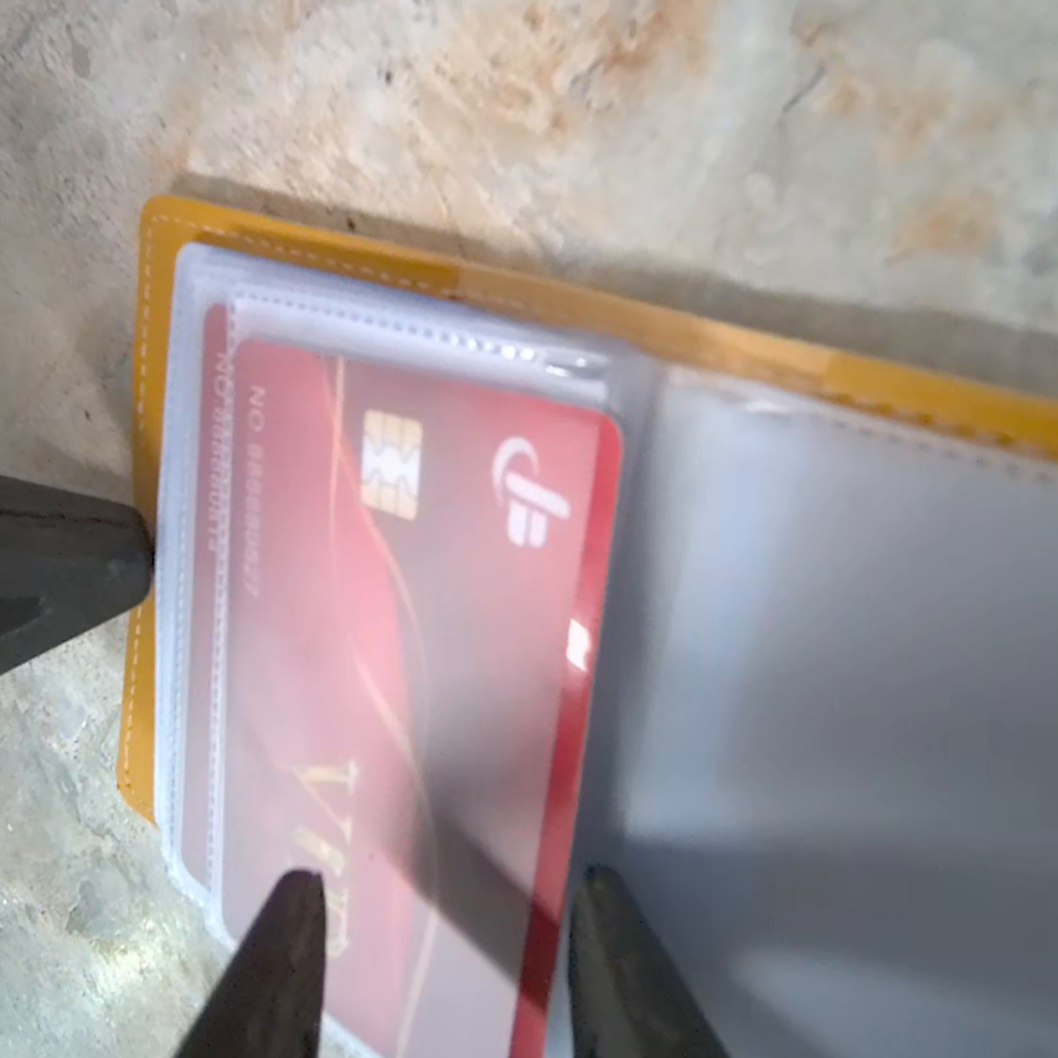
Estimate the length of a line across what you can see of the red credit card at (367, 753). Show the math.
Physical size ~ 8.4 cm
Edges: (333, 1018), (417, 371)
Apparent size = sqrt((417 - 333)**2 + (1018 - 371)**2) = 652 px
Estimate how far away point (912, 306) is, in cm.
7.7
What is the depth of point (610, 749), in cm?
9.0
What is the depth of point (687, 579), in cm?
8.3
